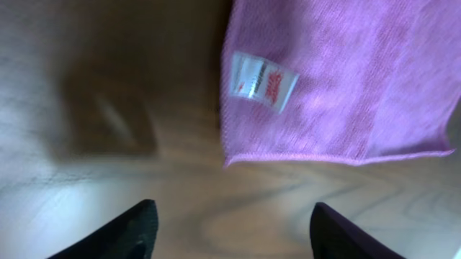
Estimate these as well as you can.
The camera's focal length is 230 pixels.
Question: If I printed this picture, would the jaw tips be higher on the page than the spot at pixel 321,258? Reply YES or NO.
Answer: YES

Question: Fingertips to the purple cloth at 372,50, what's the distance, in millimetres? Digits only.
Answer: 152

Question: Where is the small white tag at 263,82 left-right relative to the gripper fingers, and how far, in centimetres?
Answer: right 1.7

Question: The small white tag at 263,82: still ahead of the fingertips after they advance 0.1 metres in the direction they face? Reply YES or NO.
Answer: NO

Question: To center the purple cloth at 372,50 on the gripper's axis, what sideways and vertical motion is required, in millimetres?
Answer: right 100 / up 50

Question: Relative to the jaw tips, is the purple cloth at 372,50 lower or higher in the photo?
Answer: higher

